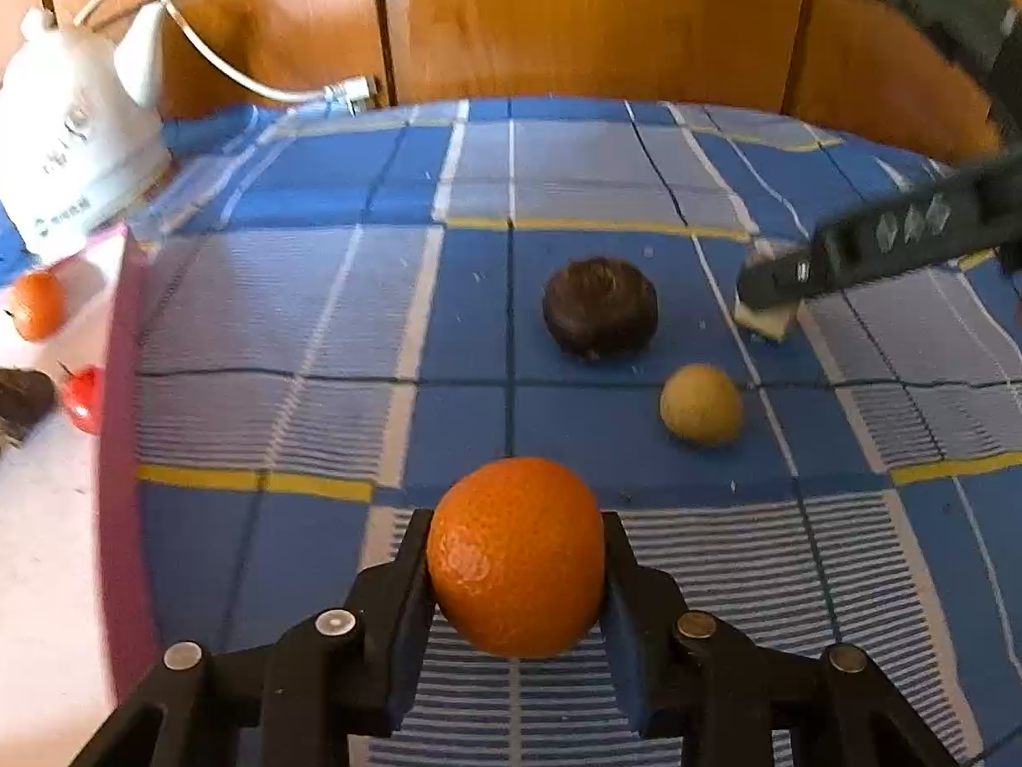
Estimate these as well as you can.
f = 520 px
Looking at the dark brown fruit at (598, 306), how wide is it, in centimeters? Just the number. 4.2
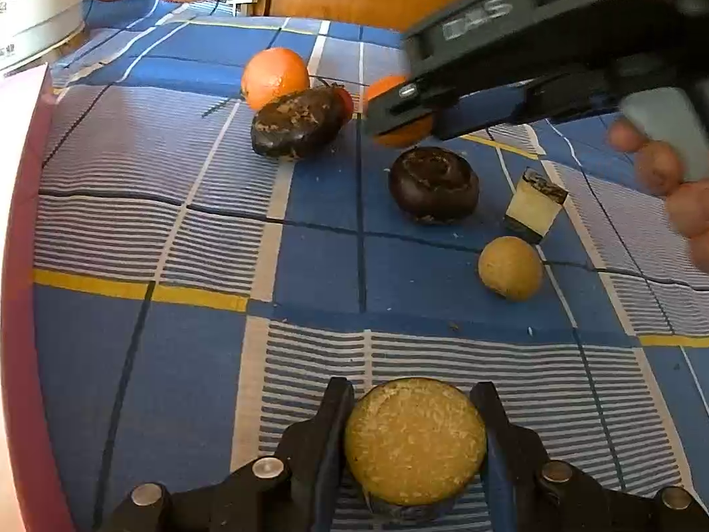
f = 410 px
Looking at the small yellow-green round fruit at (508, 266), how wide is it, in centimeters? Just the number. 2.8
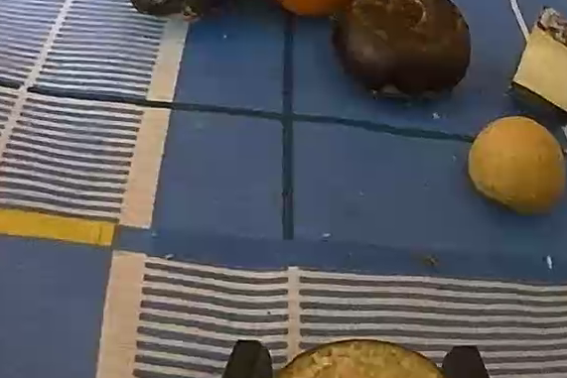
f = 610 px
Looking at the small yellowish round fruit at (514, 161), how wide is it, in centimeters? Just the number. 2.7
